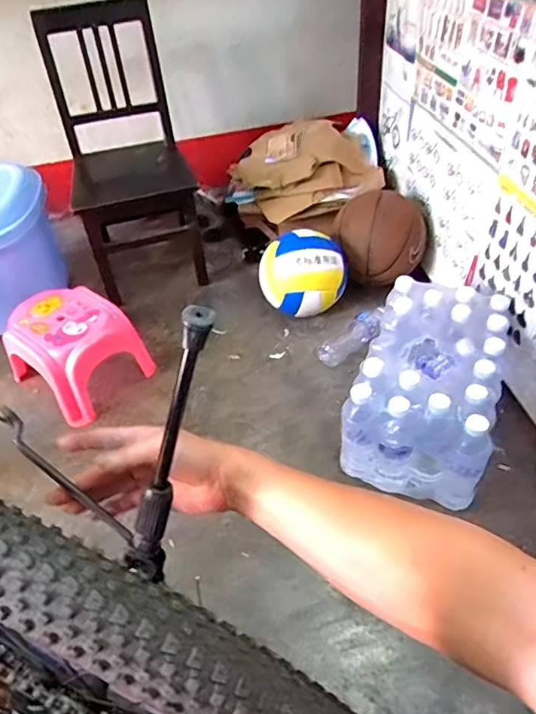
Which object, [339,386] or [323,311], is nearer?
[339,386]

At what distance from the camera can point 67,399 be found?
1.108 metres

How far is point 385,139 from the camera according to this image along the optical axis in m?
1.461

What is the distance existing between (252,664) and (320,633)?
0.642m

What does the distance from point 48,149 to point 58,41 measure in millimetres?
369

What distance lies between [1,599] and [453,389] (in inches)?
29.80

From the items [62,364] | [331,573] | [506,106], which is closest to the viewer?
[331,573]

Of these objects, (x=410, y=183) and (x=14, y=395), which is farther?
(x=410, y=183)

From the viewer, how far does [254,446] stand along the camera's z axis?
3.561 feet

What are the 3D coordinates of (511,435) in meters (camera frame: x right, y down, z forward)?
(0.475, 0.154, 1.047)

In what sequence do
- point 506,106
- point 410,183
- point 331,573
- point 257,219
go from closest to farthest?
point 331,573
point 506,106
point 410,183
point 257,219

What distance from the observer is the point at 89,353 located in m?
1.088

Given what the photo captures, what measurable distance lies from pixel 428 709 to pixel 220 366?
754 mm

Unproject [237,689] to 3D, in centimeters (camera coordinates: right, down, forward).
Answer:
(-1.4, 15.2, 24.4)

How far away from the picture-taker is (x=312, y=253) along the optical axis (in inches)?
46.51

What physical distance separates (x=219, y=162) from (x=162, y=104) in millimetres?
335

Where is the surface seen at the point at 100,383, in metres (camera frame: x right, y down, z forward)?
(-0.391, 0.061, 1.223)

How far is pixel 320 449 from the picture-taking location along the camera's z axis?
1030mm

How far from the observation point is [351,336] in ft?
4.087

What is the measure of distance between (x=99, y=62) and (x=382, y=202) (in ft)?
2.534

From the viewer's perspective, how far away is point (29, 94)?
4.761 ft

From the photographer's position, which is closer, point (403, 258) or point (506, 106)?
point (506, 106)

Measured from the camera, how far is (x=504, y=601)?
336 millimetres
